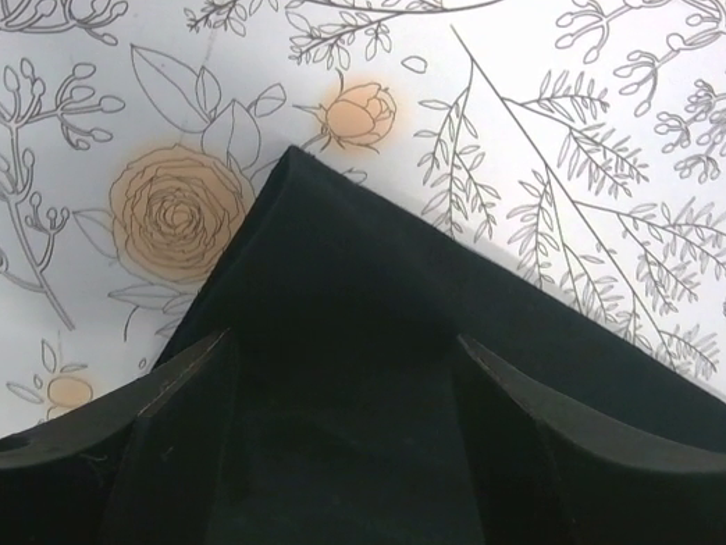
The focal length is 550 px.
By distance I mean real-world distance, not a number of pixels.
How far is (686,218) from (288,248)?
0.13 m

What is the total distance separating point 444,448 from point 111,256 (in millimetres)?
122

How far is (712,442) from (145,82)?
0.753 feet

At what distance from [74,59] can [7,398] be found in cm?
10.1

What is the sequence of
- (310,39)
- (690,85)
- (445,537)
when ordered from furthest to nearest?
(445,537) → (690,85) → (310,39)

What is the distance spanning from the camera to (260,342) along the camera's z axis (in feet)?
0.54

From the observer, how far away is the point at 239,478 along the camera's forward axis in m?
0.18

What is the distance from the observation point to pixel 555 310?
0.18m

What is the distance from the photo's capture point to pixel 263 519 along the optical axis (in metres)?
0.18

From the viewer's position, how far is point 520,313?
174mm

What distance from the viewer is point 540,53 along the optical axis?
15.2 cm

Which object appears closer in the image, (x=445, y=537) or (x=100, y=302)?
(x=100, y=302)

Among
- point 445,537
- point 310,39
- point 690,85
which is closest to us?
point 310,39

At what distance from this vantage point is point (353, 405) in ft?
0.57

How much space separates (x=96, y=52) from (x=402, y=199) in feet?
0.29

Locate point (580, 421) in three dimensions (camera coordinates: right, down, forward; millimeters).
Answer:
(34, 24, 87)

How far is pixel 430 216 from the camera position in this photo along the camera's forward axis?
16.2 cm

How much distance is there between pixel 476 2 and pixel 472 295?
0.08 m

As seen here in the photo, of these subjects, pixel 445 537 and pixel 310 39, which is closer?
pixel 310 39

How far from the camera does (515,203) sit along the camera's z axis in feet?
0.54

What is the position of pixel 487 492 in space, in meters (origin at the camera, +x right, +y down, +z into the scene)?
(0.026, 0.047, 0.115)

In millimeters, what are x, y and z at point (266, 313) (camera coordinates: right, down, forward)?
(-29, 12, 160)

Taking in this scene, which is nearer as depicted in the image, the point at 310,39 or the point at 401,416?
the point at 310,39
